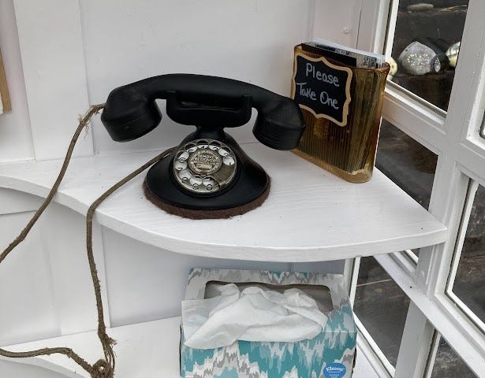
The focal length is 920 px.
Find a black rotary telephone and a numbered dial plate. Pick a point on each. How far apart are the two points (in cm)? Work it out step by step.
Black rotary telephone: pixel (208, 146), depth ≈ 109.0 cm
Numbered dial plate: pixel (204, 166), depth ≈ 107.1 cm
Offset across the image ≈ 2.4 cm
Depth offset = 109.0 − 107.1 = 1.9 cm
Distance = √(offset across the image² + depth offset²) = √(2.4² + 1.9²) = 3.1 cm
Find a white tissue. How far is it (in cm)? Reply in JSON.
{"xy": [250, 316], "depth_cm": 112.2}
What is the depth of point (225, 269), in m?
1.268
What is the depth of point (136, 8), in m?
1.095
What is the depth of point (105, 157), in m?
1.169
